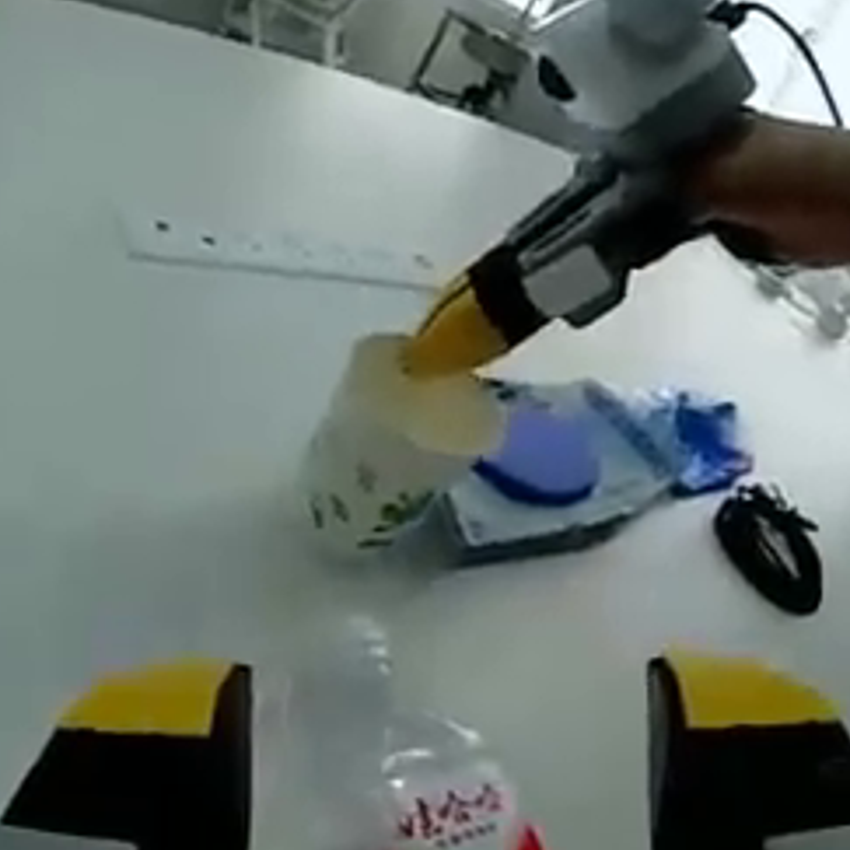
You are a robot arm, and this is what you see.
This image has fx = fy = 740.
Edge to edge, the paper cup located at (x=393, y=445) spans 6 cm.
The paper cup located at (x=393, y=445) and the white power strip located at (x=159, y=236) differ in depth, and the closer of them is the paper cup.
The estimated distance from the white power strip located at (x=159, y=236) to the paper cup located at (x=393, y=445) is 26 cm.
